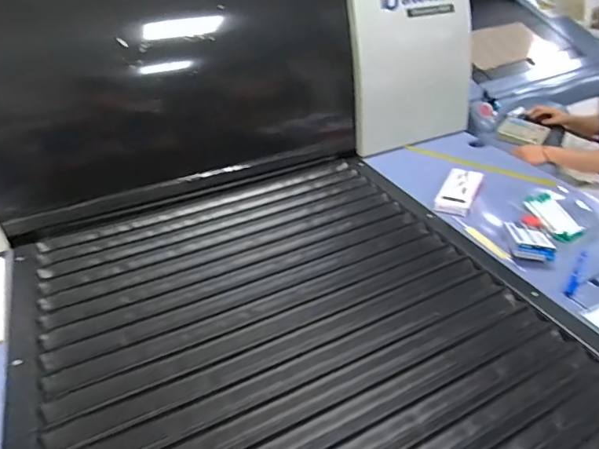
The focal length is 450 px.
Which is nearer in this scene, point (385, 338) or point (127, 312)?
point (385, 338)

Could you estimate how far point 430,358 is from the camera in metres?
0.673

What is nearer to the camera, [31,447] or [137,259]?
[31,447]

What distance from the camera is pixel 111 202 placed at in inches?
39.67

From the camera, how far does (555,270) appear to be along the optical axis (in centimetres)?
76.0

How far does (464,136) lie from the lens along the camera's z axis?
1.199m

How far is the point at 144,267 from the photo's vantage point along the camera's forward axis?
879mm

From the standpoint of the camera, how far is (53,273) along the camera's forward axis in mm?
869

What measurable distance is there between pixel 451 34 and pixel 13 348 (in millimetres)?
1123

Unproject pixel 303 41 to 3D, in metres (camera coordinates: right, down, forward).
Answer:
(0.013, -0.505, 1.256)

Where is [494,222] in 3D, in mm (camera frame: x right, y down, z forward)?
(396, -4, 887)

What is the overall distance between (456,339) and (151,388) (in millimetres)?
459

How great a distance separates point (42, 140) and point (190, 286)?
136.8cm

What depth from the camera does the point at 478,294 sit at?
74.1 centimetres

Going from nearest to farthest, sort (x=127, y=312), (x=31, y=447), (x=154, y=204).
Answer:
(x=31, y=447), (x=127, y=312), (x=154, y=204)

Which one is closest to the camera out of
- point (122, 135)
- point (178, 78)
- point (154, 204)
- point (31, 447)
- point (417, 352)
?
point (31, 447)

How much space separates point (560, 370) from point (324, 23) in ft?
2.996

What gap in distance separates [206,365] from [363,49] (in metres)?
1.079

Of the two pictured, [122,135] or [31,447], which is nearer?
[31,447]

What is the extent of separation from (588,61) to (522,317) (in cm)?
206.6

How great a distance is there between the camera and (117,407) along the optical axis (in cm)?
63.2

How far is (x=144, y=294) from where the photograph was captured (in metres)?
0.832

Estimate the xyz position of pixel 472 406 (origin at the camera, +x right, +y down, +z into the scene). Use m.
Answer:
(0.234, 0.246, 0.594)
